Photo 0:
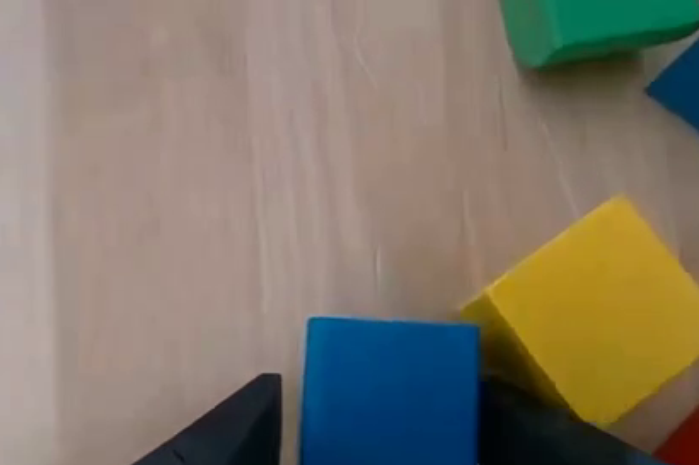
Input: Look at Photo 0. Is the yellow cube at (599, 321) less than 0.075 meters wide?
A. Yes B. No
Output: A. Yes
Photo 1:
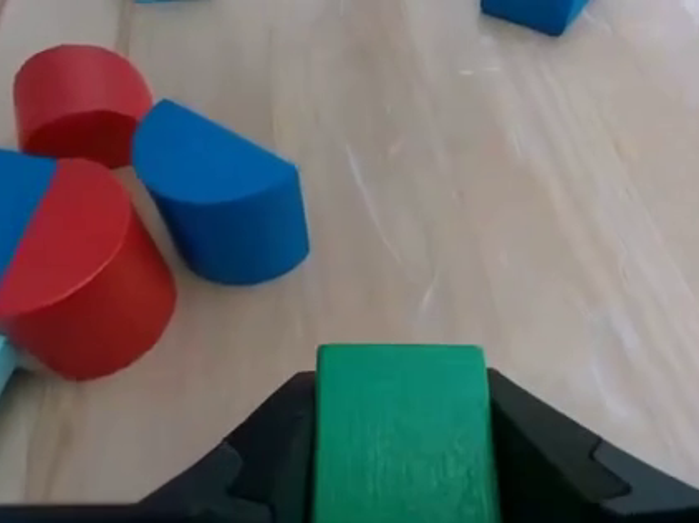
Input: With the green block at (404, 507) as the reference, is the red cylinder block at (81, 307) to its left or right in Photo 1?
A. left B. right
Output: A. left
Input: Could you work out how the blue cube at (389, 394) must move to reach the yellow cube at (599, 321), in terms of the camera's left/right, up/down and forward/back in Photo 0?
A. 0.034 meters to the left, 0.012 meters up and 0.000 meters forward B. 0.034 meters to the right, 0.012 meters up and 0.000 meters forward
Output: B. 0.034 meters to the right, 0.012 meters up and 0.000 meters forward
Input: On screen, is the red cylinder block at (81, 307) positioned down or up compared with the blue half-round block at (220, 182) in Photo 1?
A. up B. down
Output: B. down
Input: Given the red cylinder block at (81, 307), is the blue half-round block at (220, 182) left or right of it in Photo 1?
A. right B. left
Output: A. right
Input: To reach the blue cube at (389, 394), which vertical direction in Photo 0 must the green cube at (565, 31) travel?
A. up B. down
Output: B. down
